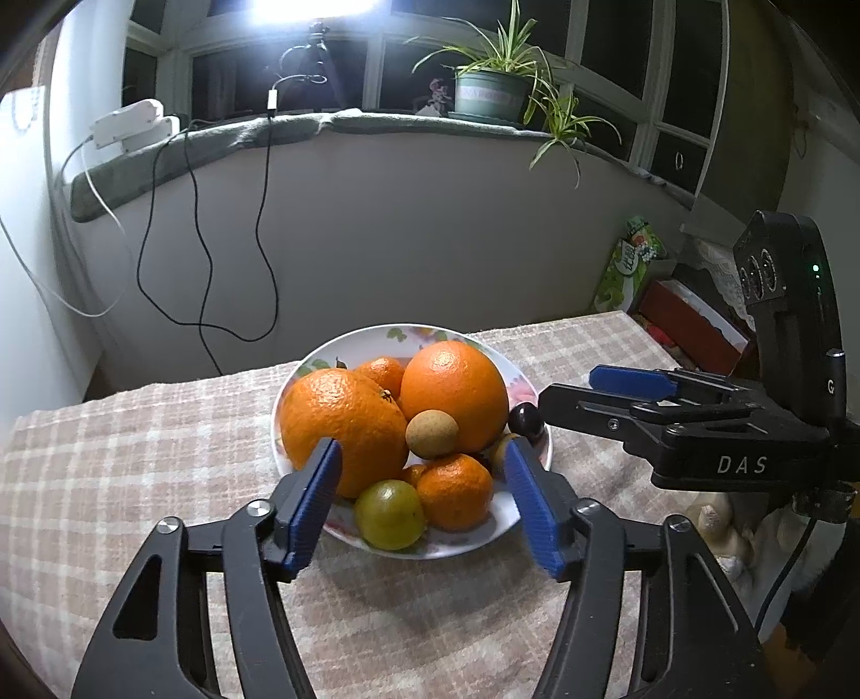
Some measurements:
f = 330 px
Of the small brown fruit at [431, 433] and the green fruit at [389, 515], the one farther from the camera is the small brown fruit.
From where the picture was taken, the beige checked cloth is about 13 centimeters away.
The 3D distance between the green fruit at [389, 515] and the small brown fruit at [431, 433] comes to 5 centimeters.
